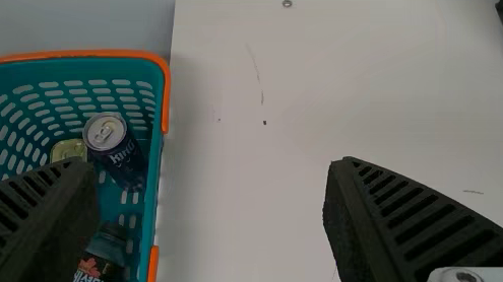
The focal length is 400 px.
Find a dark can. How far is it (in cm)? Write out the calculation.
Location: (110, 141)
Edges: (100, 163), (136, 142)
Size in the image = sqrt((136 - 100)**2 + (163 - 142)**2) = 42 px
Real size ~ 5.1 cm
Depth = focal length * real size / size in the image = 400 * 5.1 / 42 = 48.6 cm
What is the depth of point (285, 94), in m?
0.523
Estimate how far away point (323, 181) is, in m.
0.466
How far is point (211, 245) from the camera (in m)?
0.437
